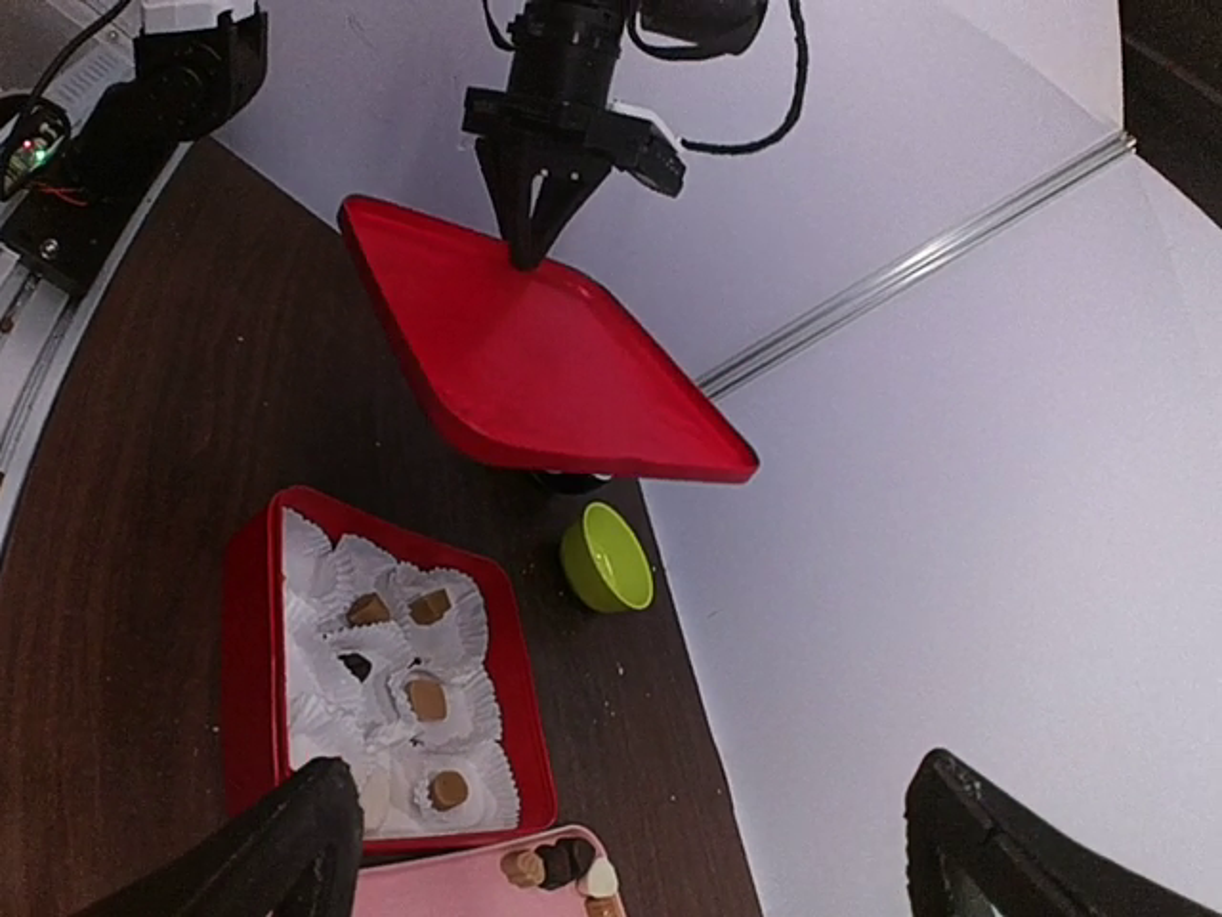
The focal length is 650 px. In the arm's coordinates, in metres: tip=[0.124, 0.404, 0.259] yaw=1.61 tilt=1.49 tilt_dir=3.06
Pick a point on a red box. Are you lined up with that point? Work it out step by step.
Red box: pixel (252, 629)
Going straight down, the gripper lands at: (144, 899)
Offset right in the image: about -0.015 m (as if seen from straight overhead; perspective puts the point's pixel right of the landing spot)
Offset up in the image: about 0.134 m
Image right, in the arm's axes = (cos(yaw), sin(yaw)) = (cos(1.61), sin(1.61)) = (-0.039, 0.999)
Image up, in the arm's axes = (-sin(yaw), cos(yaw)) = (-0.999, -0.039)
Move = offset right * image right + offset up * image up = -0.015 * (-0.039, 0.999) + 0.134 * (-0.999, -0.039) = (-0.133, -0.020) m
Target = tip + move = (0.124, 0.404) + (-0.133, -0.020) = (-0.009, 0.384) m
Length of the move = sqrt((-0.133)^2 + (-0.020)^2) = 0.134 m
Lined up (within 0.02 m)? 0.134 >= 0.02, so no
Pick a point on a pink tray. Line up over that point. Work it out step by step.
Pink tray: pixel (461, 883)
Going straight down, the gripper lands at: (144, 899)
Offset right in the image: about 0.171 m
Offset up in the image: about 0.087 m
Image right, in the arm's axes = (cos(yaw), sin(yaw)) = (cos(1.61), sin(1.61)) = (-0.039, 0.999)
Image up, in the arm's axes = (-sin(yaw), cos(yaw)) = (-0.999, -0.039)
Move = offset right * image right + offset up * image up = 0.171 * (-0.039, 0.999) + 0.087 * (-0.999, -0.039) = (-0.094, 0.167) m
Target = tip + move = (0.124, 0.404) + (-0.094, 0.167) = (0.030, 0.571) m
Length of the move = sqrt((-0.094)^2 + 0.167^2) = 0.192 m
Lined up before moving (within 0.02 m)? 0.192 >= 0.02, so no
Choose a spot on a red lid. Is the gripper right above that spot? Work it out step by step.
Red lid: pixel (531, 371)
Going straight down, the gripper lands at: (144, 899)
Offset right in the image: about -0.010 m (as if seen from straight overhead; perspective puts the point's pixel right of the landing spot)
Offset up in the image: about 0.194 m
Image right, in the arm's axes = (cos(yaw), sin(yaw)) = (cos(1.61), sin(1.61)) = (-0.039, 0.999)
Image up, in the arm's axes = (-sin(yaw), cos(yaw)) = (-0.999, -0.039)
Move = offset right * image right + offset up * image up = -0.010 * (-0.039, 0.999) + 0.194 * (-0.999, -0.039) = (-0.193, -0.018) m
Target = tip + move = (0.124, 0.404) + (-0.193, -0.018) = (-0.069, 0.386) m
Length of the move = sqrt((-0.193)^2 + (-0.018)^2) = 0.194 m
Lined up (within 0.02 m)? 0.194 >= 0.02, so no
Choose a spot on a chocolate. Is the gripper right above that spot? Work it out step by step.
Chocolate: pixel (354, 660)
Going straight down, the gripper lands at: (144, 899)
Offset right in the image: about 0.053 m
Offset up in the image: about 0.177 m
Image right, in the arm's axes = (cos(yaw), sin(yaw)) = (cos(1.61), sin(1.61)) = (-0.039, 0.999)
Image up, in the arm's axes = (-sin(yaw), cos(yaw)) = (-0.999, -0.039)
Move = offset right * image right + offset up * image up = 0.053 * (-0.039, 0.999) + 0.177 * (-0.999, -0.039) = (-0.179, 0.046) m
Target = tip + move = (0.124, 0.404) + (-0.179, 0.046) = (-0.055, 0.450) m
Length of the move = sqrt((-0.179)^2 + 0.046^2) = 0.185 m
Lined up (within 0.02 m)? 0.185 >= 0.02, so no
